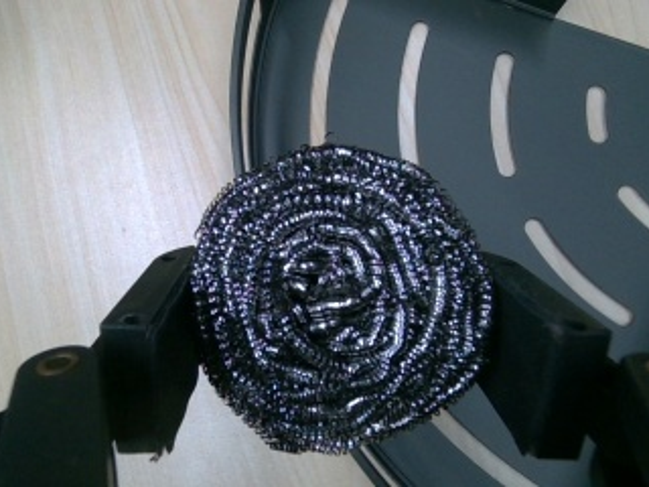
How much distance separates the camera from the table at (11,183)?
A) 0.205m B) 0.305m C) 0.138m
A
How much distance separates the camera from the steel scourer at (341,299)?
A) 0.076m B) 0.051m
A
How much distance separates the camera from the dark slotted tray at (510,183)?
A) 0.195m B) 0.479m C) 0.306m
A
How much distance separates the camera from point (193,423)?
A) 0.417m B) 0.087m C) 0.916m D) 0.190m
D
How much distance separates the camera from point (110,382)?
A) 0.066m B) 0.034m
A
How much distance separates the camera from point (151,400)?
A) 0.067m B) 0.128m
A
